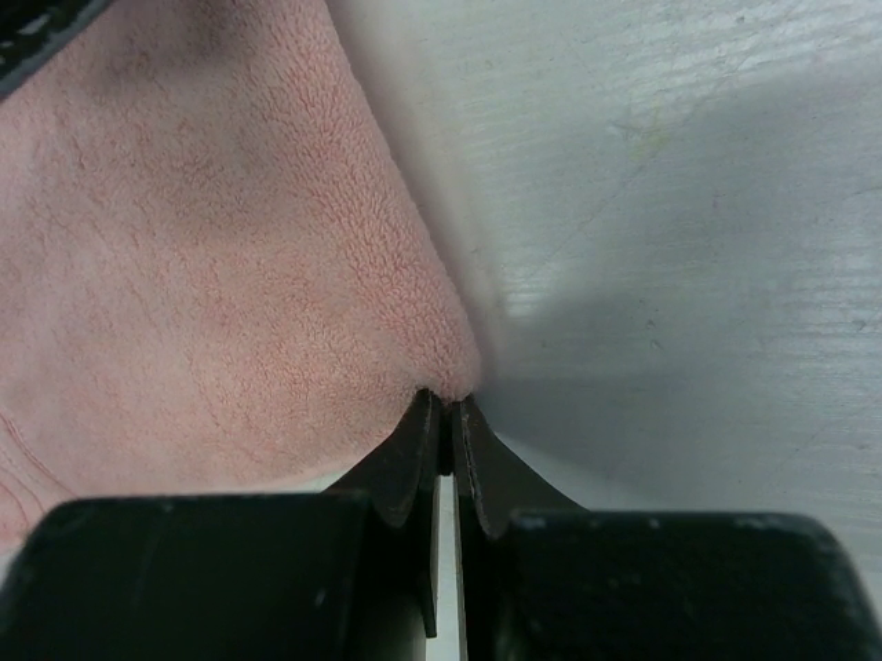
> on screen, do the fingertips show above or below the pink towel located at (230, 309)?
below
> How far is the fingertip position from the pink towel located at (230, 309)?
6.6 centimetres
